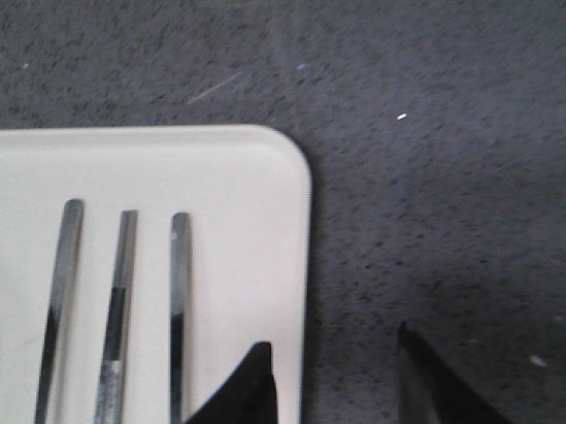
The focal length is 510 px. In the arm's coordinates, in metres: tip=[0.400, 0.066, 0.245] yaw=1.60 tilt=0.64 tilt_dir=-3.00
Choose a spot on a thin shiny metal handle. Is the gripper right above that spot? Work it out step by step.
Thin shiny metal handle: at (65, 268)
Where the gripper would land: (361, 377)
Gap right in the picture ≈ -0.149 m
Gap up in the picture ≈ 0.056 m
Picture right, in the arm's axes = (cos(yaw), sin(yaw)) = (cos(1.60), sin(1.60)) = (-0.029, 1.000)
Picture up, in the arm's axes = (-sin(yaw), cos(yaw)) = (-1.000, -0.029)
Move = gap right × picture right + gap up × picture up = -0.149 × (-0.029, 1.000) + 0.056 × (-1.000, -0.029) = (-0.052, -0.151) m
Target = tip + move = (0.400, 0.066) + (-0.052, -0.151) = (0.348, -0.085) m
Length of the move = √((-0.052)² + (-0.151)²) = 0.160 m
Lined up (within 0.02 m)? 0.160 ≥ 0.02, so no
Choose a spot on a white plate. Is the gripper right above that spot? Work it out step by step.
White plate: at (239, 177)
Where the gripper would land: (361, 377)
Gap right in the picture ≈ -0.060 m
Gap up in the picture ≈ 0.102 m
Picture right, in the arm's axes = (cos(yaw), sin(yaw)) = (cos(1.60), sin(1.60)) = (-0.029, 1.000)
Picture up, in the arm's axes = (-sin(yaw), cos(yaw)) = (-1.000, -0.029)
Move = gap right × picture right + gap up × picture up = -0.060 × (-0.029, 1.000) + 0.102 × (-1.000, -0.029) = (-0.100, -0.063) m
Target = tip + move = (0.400, 0.066) + (-0.100, -0.063) = (0.300, 0.003) m
Length of the move = √((-0.100)² + (-0.063)²) = 0.118 m
Lined up (within 0.02 m)? 0.118 ≥ 0.02, so no
